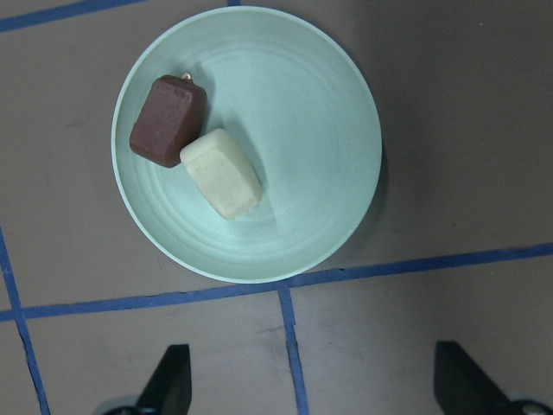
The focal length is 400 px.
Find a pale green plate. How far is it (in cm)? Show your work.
Pixel: (285, 88)
Endpoints: (111, 144), (380, 144)
Size in the image = 380 - 111 = 269 px
Real size ~ 19.8 cm
Distance from the camera = focal length * real size / size in the image = 400 * 19.8 / 269 = 29.4 cm
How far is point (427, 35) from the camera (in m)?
0.292
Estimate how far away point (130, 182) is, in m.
0.310
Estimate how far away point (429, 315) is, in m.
0.326
